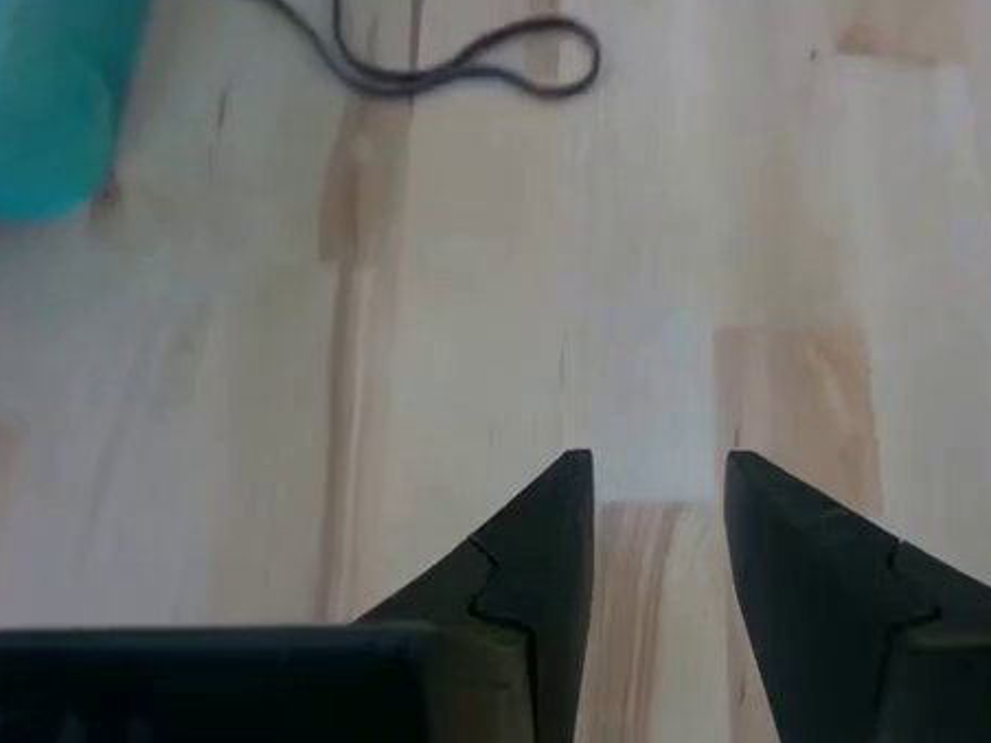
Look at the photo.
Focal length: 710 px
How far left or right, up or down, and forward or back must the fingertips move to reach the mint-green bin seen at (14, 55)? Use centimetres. left: 14.3 centimeters, up: 6.5 centimeters and forward: 7.7 centimeters
